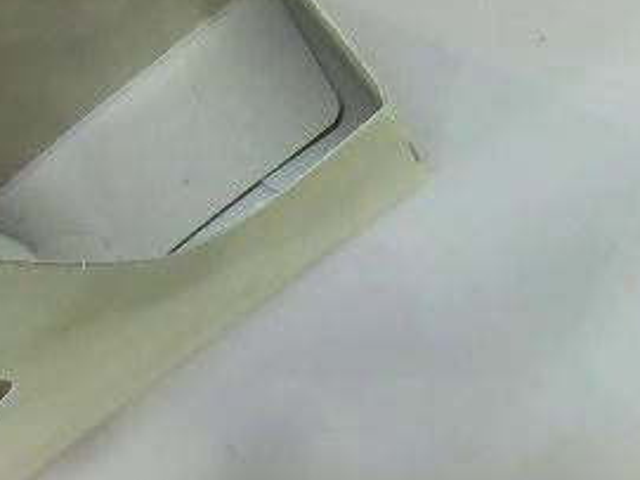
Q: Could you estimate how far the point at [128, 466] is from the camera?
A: 26.1 cm
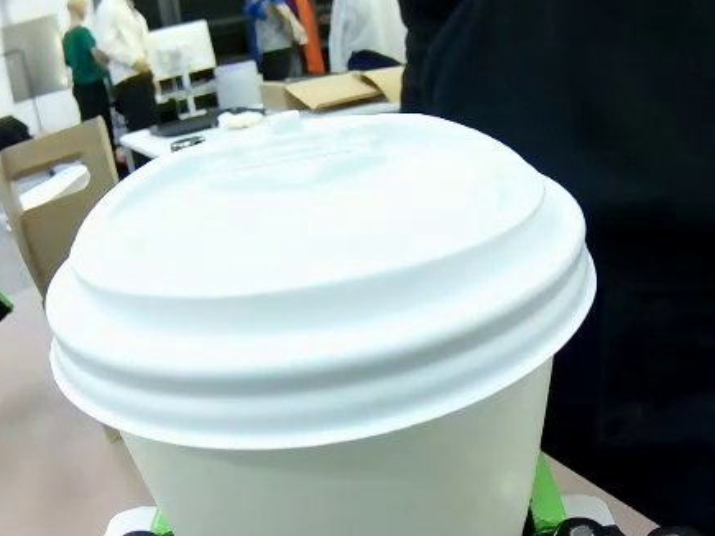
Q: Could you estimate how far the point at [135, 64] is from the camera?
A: 379.6 cm
